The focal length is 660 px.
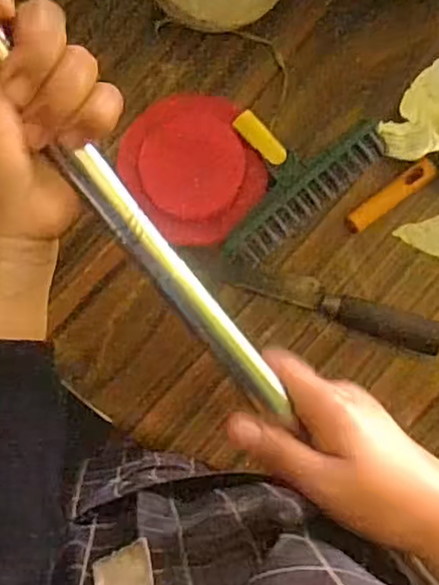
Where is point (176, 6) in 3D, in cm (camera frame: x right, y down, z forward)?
(-3.8, -25.3, 56.9)

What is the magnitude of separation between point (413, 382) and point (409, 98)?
10.26 inches

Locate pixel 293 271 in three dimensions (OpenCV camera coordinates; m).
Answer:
(0.067, -0.020, 0.612)

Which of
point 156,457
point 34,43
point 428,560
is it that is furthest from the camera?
point 156,457

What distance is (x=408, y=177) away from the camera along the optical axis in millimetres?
606

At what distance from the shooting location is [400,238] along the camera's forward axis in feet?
2.044

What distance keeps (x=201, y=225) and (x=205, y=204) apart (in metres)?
0.020

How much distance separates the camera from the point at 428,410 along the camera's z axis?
62.7cm

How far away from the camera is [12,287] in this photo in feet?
0.900

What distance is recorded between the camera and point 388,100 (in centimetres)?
63.8

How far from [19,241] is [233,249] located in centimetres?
35.0

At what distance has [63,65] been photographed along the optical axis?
255mm

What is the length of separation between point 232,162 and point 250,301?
0.128 m

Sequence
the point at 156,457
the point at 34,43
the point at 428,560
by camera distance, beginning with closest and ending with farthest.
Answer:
the point at 34,43 < the point at 428,560 < the point at 156,457

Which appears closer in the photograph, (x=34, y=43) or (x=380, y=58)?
(x=34, y=43)

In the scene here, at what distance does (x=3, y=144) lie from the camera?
0.813 feet

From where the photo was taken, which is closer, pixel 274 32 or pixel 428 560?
pixel 428 560

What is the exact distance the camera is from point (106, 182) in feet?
0.922

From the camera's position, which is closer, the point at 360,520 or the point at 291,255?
the point at 360,520

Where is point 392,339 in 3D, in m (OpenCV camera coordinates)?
(0.160, 0.043, 0.626)

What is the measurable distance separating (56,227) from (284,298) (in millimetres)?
359

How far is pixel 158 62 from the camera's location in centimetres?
63.4

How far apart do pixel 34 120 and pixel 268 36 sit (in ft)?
1.378
